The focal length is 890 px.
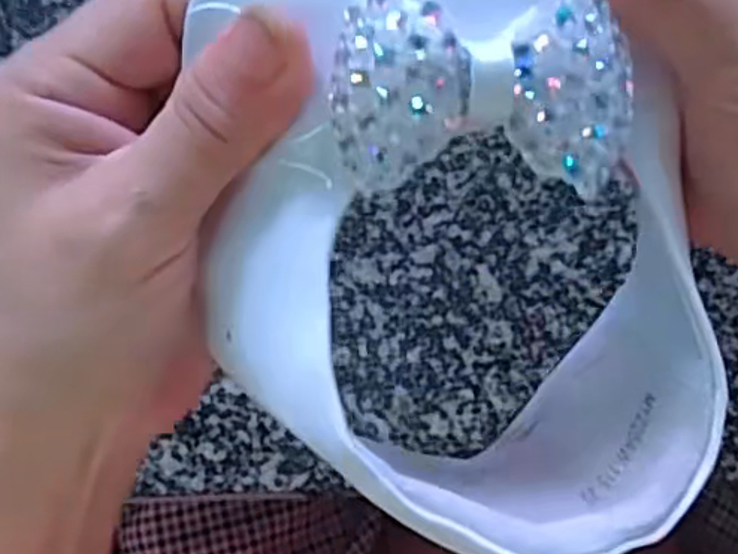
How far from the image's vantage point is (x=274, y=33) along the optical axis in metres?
0.154

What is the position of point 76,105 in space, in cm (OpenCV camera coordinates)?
(-5.6, -3.3, 17.4)

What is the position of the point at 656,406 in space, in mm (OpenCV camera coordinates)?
(63, 29, 193)

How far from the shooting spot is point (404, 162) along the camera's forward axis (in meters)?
0.163

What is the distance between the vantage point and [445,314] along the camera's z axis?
309mm

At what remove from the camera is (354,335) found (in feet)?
1.011

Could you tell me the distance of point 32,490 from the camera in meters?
0.189

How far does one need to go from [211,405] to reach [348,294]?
0.060 metres

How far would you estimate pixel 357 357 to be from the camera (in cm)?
30.8

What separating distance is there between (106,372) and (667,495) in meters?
0.114

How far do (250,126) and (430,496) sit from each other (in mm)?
77

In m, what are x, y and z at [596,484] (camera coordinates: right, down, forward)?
(0.051, 0.046, 0.197)

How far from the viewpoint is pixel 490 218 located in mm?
312

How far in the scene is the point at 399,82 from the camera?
6.03 inches

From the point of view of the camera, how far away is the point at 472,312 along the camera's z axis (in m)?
0.309
